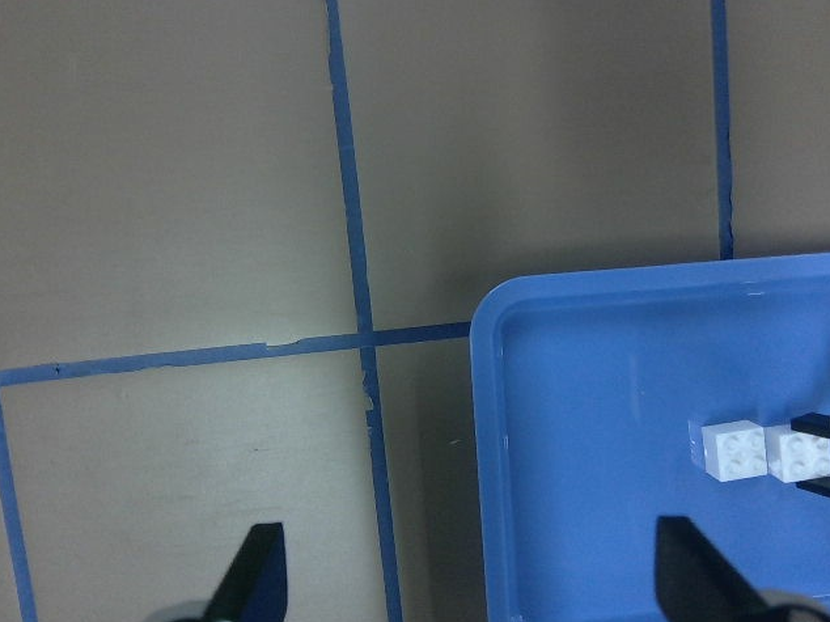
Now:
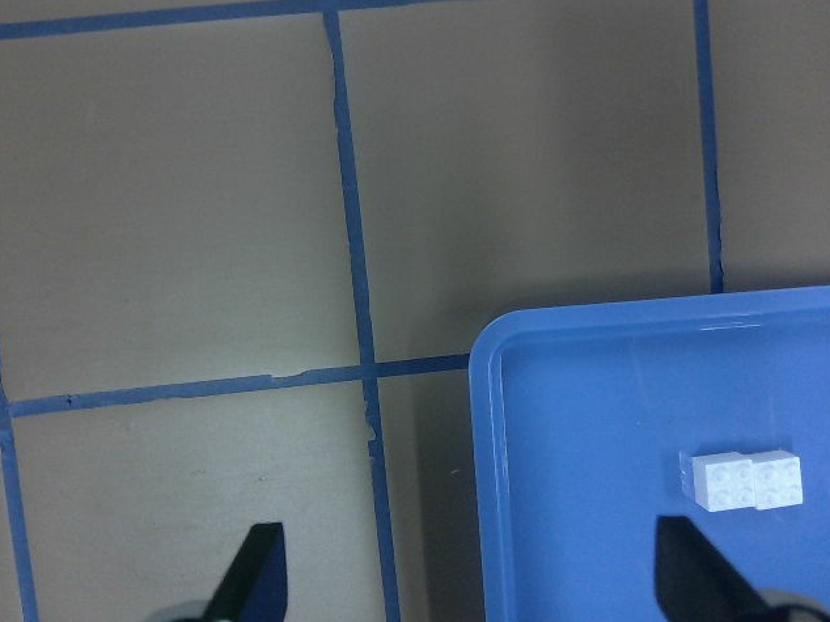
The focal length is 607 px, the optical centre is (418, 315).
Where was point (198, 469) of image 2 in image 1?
[192, 439]
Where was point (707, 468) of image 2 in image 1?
[718, 437]
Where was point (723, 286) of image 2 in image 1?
[733, 252]
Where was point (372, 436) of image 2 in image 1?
[370, 406]
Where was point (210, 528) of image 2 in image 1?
[205, 498]
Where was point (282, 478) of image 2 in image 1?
[278, 448]
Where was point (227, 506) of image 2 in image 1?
[222, 476]
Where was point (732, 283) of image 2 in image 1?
[742, 249]
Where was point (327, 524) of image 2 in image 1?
[325, 495]
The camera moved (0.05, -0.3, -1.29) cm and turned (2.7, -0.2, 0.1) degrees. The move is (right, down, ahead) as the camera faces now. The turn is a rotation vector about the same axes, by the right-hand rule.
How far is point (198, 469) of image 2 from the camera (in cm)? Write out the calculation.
Match in image 1: (192, 439)
Lens distortion: small
Without the rotation = (192, 439) rotated by (-2.7, 0.2, -0.1) degrees = (192, 469)
Disparity in x = 192 − 198 = -6 px, too small to triangulate
Estimated depth ≈ 40.0 cm
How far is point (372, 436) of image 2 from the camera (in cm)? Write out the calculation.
Match in image 1: (370, 406)
Lens distortion: small
Without the rotation = (370, 406) rotated by (-2.7, 0.2, -0.1) degrees = (372, 436)
Disparity in x = 372 − 372 = 0 px, too small to triangulate
Estimated depth ≈ 40.5 cm
